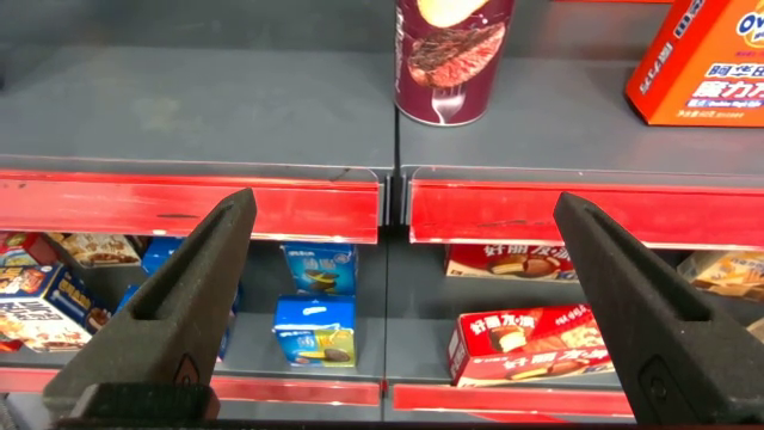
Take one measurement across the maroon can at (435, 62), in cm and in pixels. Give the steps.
Physical span ≈ 6.1 cm
Opposite edges: (395, 62), (497, 62)
Apparent span = 497 − 395 = 102 px
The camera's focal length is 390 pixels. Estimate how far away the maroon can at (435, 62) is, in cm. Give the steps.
Distance from the camera = focal length × physical span ÷ apparent span = 390 × 6.1 ÷ 102 = 23.3 cm
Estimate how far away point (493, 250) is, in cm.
57.3
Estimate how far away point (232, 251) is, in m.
0.102
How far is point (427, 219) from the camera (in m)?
0.245
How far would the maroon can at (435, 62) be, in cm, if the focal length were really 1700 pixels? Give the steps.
Distance from the camera = focal length × physical span ÷ apparent span = 1700 × 6.1 ÷ 102 = 101.7 cm
